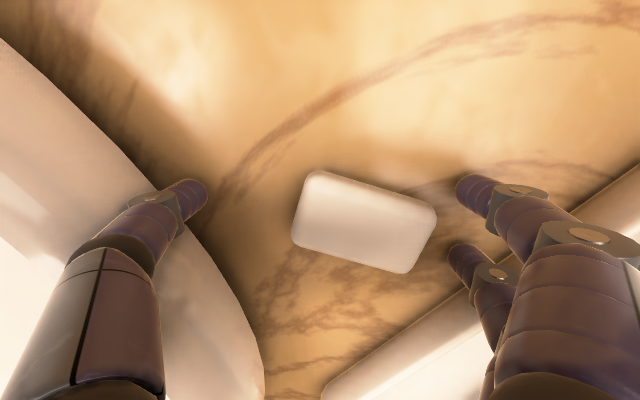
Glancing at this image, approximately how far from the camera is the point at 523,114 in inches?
5.14

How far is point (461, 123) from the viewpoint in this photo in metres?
0.133

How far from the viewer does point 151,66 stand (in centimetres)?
12.9

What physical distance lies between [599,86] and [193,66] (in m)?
0.201

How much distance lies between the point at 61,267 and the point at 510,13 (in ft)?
0.690

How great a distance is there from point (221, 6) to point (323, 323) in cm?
20.3

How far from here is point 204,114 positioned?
136 millimetres

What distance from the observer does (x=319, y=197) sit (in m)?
0.129

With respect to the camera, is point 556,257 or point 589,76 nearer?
point 556,257

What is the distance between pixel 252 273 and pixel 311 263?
4.2 cm

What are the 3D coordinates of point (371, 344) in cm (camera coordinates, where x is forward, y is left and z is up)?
(19.7, -4.0, -11.2)

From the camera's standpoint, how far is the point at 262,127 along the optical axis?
0.452 ft

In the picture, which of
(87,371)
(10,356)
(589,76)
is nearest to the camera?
(87,371)

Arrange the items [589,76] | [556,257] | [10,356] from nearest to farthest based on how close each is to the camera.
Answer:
[556,257]
[589,76]
[10,356]

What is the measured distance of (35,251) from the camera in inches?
3.45

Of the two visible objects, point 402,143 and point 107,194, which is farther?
point 402,143

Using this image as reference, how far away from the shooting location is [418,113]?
0.434ft

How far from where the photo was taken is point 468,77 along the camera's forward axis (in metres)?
0.125

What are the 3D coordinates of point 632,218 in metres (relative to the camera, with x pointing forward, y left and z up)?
(0.122, -0.150, -0.009)

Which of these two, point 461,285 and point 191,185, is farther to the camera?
point 461,285

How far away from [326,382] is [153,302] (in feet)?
0.673

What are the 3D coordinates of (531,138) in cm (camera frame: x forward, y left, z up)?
(13.5, -11.2, 3.3)

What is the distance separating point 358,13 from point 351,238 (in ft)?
0.356
